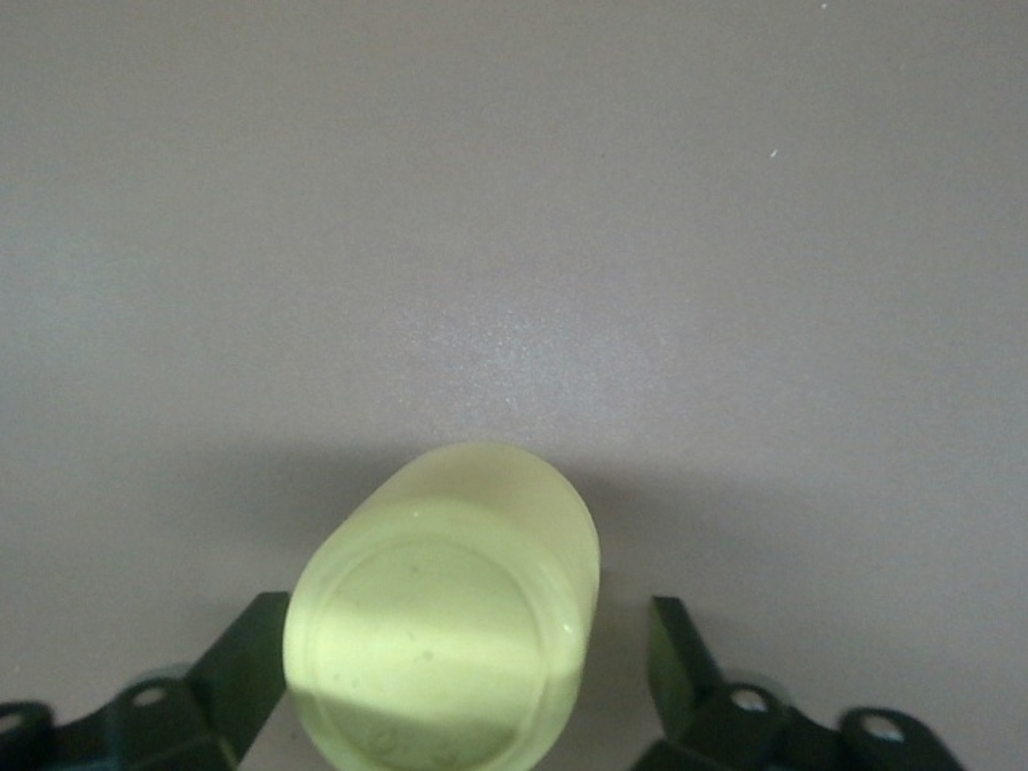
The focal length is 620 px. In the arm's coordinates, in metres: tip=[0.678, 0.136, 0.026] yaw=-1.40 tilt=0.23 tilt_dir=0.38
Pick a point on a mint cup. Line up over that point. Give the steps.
Mint cup: pixel (440, 617)
Going straight down, the gripper lands at: (477, 614)
Offset right in the picture ≈ -0.001 m
Offset up in the picture ≈ 0.012 m
Picture right, in the arm's axes = (cos(yaw), sin(yaw)) = (cos(-1.40), sin(-1.40)) = (0.170, -0.985)
Picture up, in the arm's axes = (-sin(yaw), cos(yaw)) = (0.985, 0.170)
Move = offset right × picture right + offset up × picture up = -0.001 × (0.170, -0.985) + 0.012 × (0.985, 0.170) = (0.012, 0.003) m
Goal = tip + move = (0.678, 0.136) + (0.012, 0.003) = (0.690, 0.139) m
Distance to move = √(0.012² + 0.003²) = 0.012 m
Lined up already (within 0.02 m)? 0.012 < 0.02, so yes
